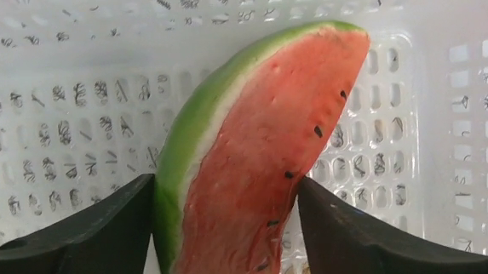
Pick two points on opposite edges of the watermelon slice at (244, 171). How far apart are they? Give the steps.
Actual span ≈ 5.5 cm
Edges: (165, 143), (296, 190)
Span in the image = √((296 − 165)² + (190 − 143)²) = 139 px
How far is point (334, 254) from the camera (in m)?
0.097
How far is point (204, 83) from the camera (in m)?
0.125
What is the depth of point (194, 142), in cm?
11.3
